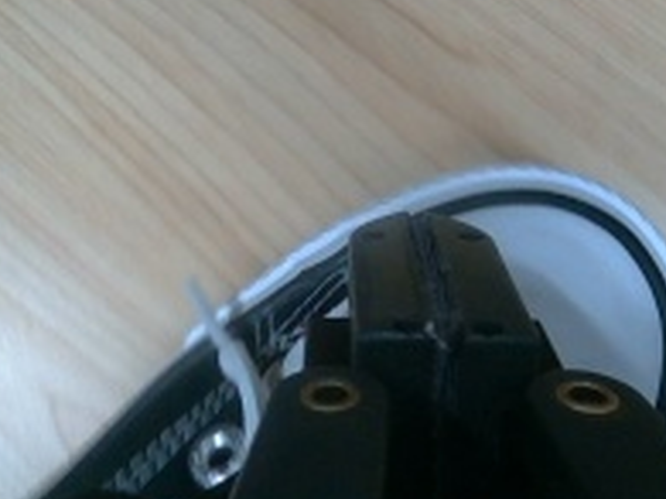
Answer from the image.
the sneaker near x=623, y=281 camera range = 6.7 inches
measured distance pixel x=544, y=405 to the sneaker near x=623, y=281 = 4.3 inches
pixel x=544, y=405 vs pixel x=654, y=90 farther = Pixel x=654, y=90
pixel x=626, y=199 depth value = 7.0 inches
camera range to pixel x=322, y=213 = 7.0 inches
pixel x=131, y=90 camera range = 7.4 inches
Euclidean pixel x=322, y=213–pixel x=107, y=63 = 2.7 inches
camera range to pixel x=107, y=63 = 7.4 inches
